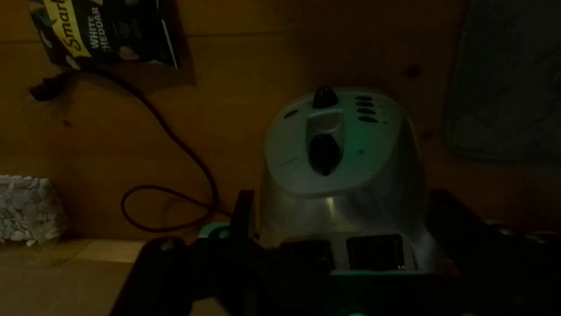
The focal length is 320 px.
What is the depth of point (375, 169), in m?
0.219
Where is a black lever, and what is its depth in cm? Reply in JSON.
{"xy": [324, 154], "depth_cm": 22.1}
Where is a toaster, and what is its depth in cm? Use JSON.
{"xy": [289, 163], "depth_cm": 24.5}
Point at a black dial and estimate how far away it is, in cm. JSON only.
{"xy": [324, 98], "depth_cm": 29.2}
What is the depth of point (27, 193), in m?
0.455
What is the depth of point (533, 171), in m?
0.371
